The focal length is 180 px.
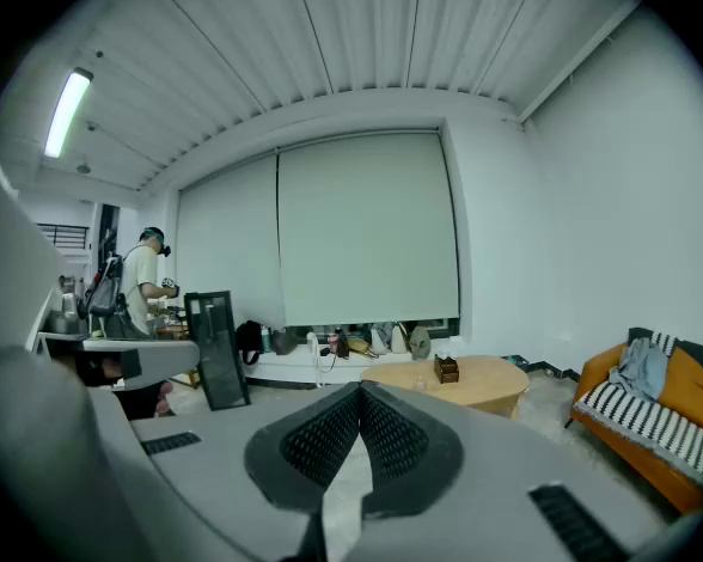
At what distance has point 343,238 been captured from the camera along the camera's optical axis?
5.587 ft

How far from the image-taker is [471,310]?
137.2 centimetres

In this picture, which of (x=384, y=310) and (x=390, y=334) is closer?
(x=390, y=334)

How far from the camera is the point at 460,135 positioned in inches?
53.13

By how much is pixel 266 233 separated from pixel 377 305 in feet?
4.52

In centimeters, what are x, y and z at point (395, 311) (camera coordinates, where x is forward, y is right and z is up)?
(164.8, 40.9, -28.6)

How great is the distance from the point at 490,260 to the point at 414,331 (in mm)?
947

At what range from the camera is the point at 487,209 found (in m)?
1.33

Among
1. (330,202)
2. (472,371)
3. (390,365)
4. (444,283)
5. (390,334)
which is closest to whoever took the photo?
(472,371)

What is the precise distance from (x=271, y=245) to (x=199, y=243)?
1196mm

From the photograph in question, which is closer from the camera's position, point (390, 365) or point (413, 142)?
point (390, 365)

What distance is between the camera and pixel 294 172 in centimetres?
177.1

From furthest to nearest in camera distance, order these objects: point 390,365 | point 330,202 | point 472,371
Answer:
point 330,202 > point 390,365 > point 472,371

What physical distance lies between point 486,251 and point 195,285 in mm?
3319

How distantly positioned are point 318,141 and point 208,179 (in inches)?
63.95

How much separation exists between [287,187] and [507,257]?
7.455 ft

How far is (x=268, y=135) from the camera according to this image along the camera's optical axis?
1597mm

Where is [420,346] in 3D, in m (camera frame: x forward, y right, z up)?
(1.341, 0.551, -0.524)

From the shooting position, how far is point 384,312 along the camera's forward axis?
5.448 ft

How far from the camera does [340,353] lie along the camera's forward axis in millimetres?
1495

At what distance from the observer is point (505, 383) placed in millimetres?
696

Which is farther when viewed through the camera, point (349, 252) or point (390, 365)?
point (349, 252)

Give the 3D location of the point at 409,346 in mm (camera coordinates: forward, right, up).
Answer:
(1456, 498, -563)
